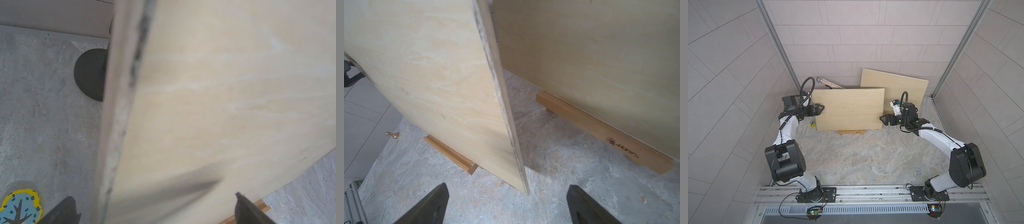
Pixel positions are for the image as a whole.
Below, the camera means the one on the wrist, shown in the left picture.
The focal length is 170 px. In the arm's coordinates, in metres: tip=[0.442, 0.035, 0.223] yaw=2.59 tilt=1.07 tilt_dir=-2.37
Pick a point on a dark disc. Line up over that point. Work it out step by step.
Dark disc: at (90, 73)
Spot straight below the gripper: (156, 201)
Error right in the image ≈ -0.057 m
Error up in the image ≈ 0.214 m
Image right, in the arm's axes = (cos(yaw), sin(yaw)) = (cos(2.59), sin(2.59)) = (-0.852, 0.524)
Image up, in the arm's axes = (-sin(yaw), cos(yaw)) = (-0.524, -0.852)
Move = error right × image right + error up × image up = -0.057 × (-0.852, 0.524) + 0.214 × (-0.524, -0.852) = (-0.064, -0.212) m
Goal = tip + move = (0.442, 0.035) + (-0.064, -0.212) = (0.378, -0.177) m
Length of the move = √((-0.064)² + (-0.212)²) = 0.221 m
Lined up before the move (within 0.02 m)? 0.221 ≥ 0.02, so no
